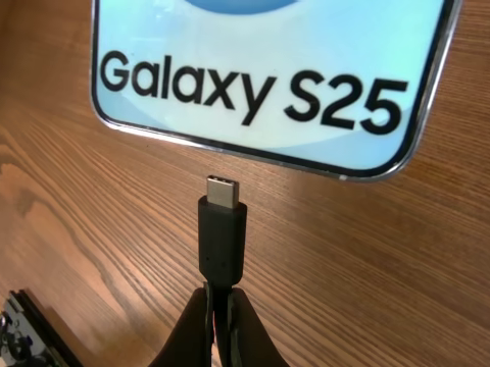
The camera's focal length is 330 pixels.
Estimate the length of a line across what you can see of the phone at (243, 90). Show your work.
Physical size ≈ 7.1 cm
Edge pixels: (91, 90), (434, 90)
Size in the image = 434 - 91 = 343 px
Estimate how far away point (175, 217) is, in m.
0.364
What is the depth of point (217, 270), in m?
0.092
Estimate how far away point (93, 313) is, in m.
0.403
